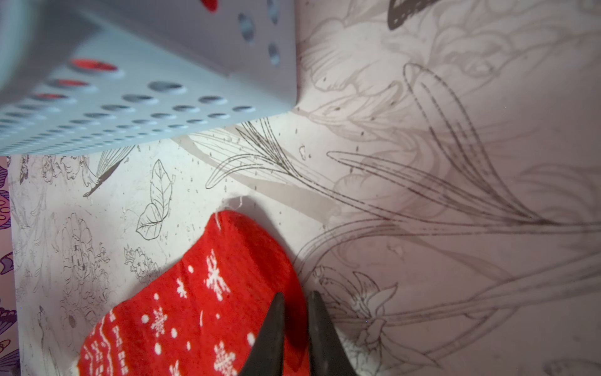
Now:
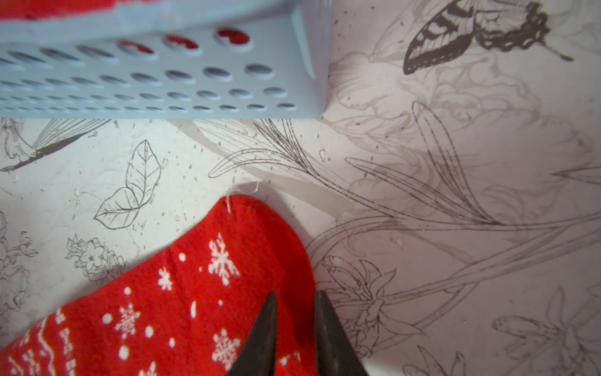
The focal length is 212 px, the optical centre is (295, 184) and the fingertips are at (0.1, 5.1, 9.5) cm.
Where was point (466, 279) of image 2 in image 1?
[498, 302]
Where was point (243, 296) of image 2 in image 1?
[235, 312]
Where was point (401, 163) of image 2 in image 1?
[394, 150]
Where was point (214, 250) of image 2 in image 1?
[209, 266]
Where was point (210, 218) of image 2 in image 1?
[206, 235]
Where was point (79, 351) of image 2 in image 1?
[127, 344]
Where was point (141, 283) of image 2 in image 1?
[165, 290]
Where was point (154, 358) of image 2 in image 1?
[178, 357]
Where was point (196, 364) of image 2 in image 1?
[204, 370]
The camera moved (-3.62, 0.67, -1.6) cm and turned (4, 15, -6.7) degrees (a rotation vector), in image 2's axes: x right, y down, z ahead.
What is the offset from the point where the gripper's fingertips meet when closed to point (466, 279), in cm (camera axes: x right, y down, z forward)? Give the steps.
In image 1: (498, 302)
Lens distortion: small
Corrected for the turn = (498, 302) rotated by (-4, -15, 6.7) degrees = (404, 316)
Shift in x = 404 - 466 = -62 px
Pixels from centre = 404 - 295 = 109 px
Depth = (focal length · move right - pixels from centre · move ahead) / shift = (212 · (-3.62) - 109 · (-1.6)) / (-62) = (-767.44 - (-174.4)) / (-62) = -593.04 / (-62) = 9.6 cm
Right of the camera ≈ 7.8 cm
Down from the camera ≈ 4.0 cm
Offset = (right, down, depth) - fingertips = (7.8, 4.0, 9.6) - (0.1, 5.1, 9.5) = (7.7, -1.1, 0.1) cm
Would closing now pinch that exact spot? no
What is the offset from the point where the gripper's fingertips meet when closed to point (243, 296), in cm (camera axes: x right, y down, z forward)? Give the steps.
In image 1: (235, 312)
Lens distortion: small
Corrected for the turn = (235, 312) rotated by (-4, -15, 6.7) degrees = (144, 339)
Shift in x = 144 - 243 = -99 px
Pixels from centre = 144 - 295 = -151 px
Depth = (focal length · move right - pixels from centre · move ahead) / shift = (212 · (-3.62) - (-151) · (-1.6)) / (-99) = (-767.44 - 241.6) / (-99) = -1009.04 / (-99) = 10.2 cm
Right of the camera ≈ -2.5 cm
Down from the camera ≈ 5.0 cm
Offset = (right, down, depth) - fingertips = (-2.5, 5.0, 10.2) - (0.1, 5.1, 9.5) = (-2.6, -0.1, 0.7) cm
Would closing now pinch that exact spot? maybe
